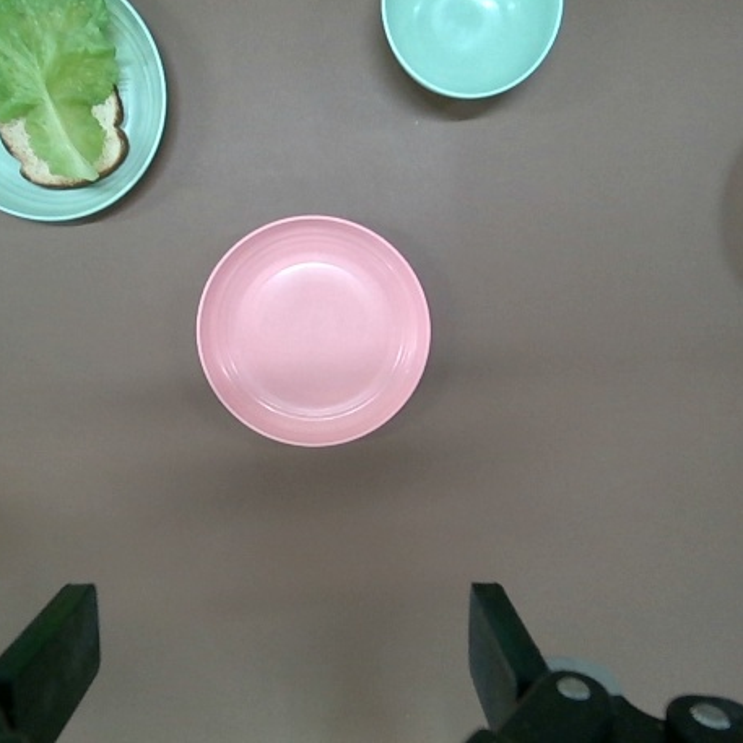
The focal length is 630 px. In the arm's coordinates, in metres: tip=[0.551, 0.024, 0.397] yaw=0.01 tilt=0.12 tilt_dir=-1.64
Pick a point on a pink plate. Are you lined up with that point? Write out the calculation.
Pink plate: pixel (314, 311)
Where the gripper would land: (317, 335)
Error right in the picture ≈ -0.003 m
Error up in the picture ≈ 0.021 m
Picture right, in the arm's axes = (cos(yaw), sin(yaw)) = (cos(0.01), sin(0.01)) = (1.000, 0.010)
Picture up, in the arm's axes = (-sin(yaw), cos(yaw)) = (-0.010, 1.000)
Move = error right × picture right + error up × picture up = -0.003 × (1.000, 0.010) + 0.021 × (-0.010, 1.000) = (-0.003, 0.021) m
New position = tip + move = (0.551, 0.024) + (-0.003, 0.021) = (0.548, 0.045) m
Distance to move = √((-0.003)² + 0.021²) = 0.021 m
Lined up (within 0.02 m)? 0.021 ≥ 0.02, so no
